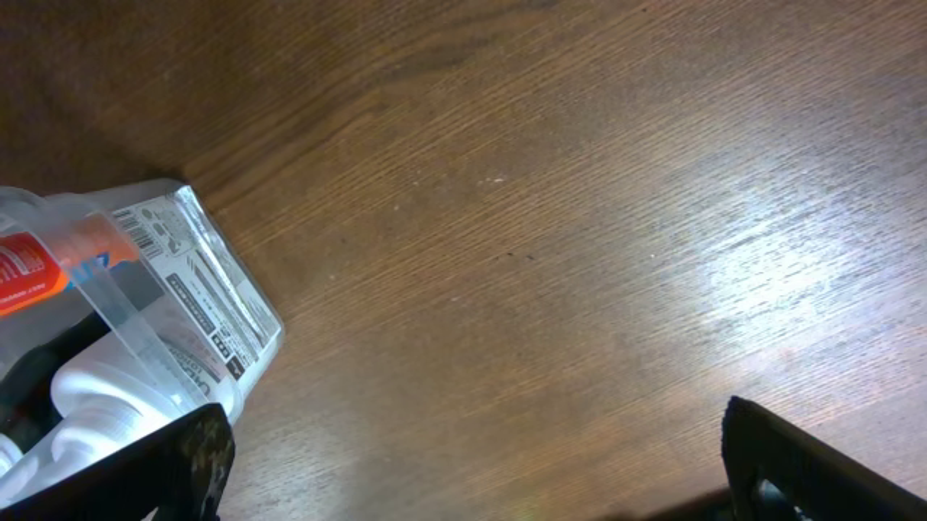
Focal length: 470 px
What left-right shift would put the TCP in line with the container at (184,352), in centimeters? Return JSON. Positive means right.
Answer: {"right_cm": -11.2}
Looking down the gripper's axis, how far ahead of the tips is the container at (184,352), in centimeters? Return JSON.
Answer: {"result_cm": 8.4}
